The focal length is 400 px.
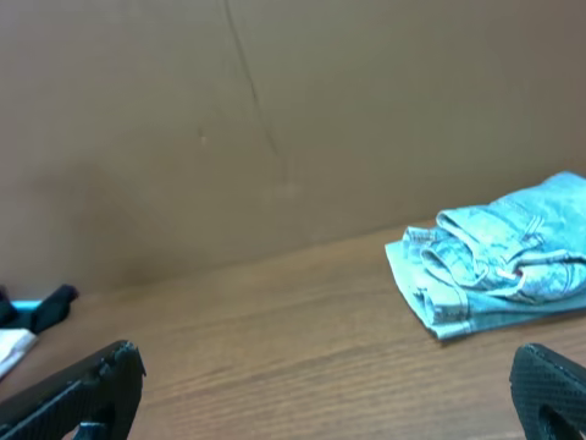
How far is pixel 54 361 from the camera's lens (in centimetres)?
60.4

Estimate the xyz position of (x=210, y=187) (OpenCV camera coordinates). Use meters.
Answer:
(-0.128, -0.051, 0.639)

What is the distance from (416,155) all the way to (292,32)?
24.3 cm

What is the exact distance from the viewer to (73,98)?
0.596 metres

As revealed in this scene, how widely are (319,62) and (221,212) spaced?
11.03 inches

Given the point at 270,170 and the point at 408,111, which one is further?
the point at 270,170

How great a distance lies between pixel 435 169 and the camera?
576 millimetres

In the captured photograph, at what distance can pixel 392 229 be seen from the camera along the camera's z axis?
0.627 m

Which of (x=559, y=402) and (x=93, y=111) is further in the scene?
(x=93, y=111)

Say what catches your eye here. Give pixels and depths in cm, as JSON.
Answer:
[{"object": "brown wall", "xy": [244, 110], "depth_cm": 57.1}]

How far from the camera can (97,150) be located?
2.078 feet

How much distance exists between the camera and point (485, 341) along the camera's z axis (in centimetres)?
36.4

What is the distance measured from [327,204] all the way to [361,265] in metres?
0.120

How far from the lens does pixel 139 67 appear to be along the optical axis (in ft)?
1.844

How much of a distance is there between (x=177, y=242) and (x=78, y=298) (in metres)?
0.252

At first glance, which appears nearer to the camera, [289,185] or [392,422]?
[392,422]

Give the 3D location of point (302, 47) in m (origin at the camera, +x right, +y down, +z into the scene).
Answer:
(0.013, -0.227, 0.519)

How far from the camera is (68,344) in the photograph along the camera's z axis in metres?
0.637
